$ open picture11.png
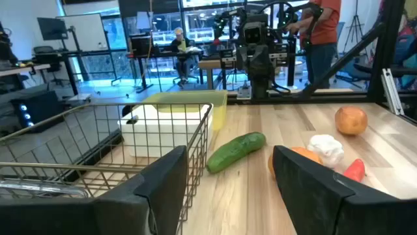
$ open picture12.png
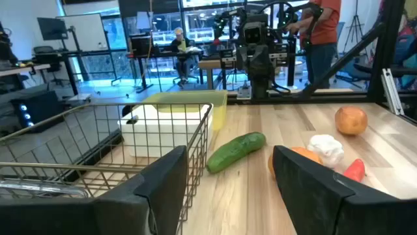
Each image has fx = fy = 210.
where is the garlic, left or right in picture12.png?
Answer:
right
